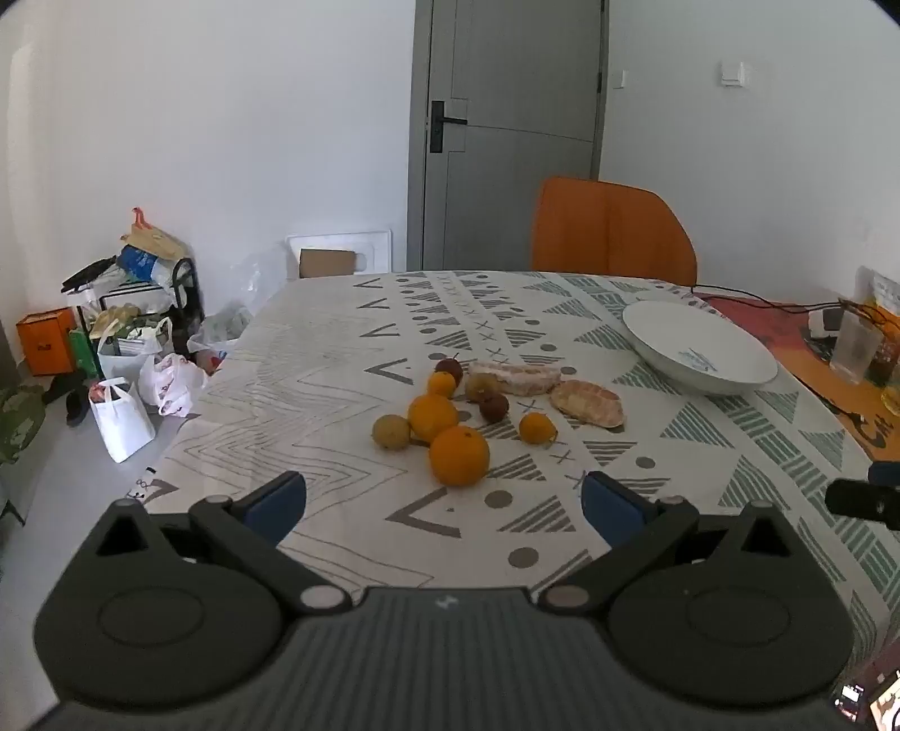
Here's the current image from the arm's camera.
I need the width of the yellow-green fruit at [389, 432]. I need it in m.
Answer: 0.028m
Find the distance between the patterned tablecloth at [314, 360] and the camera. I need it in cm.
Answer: 41.1cm
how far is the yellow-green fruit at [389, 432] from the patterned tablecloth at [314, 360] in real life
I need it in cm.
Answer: 15.5cm
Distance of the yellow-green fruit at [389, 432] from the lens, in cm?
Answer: 30.0cm
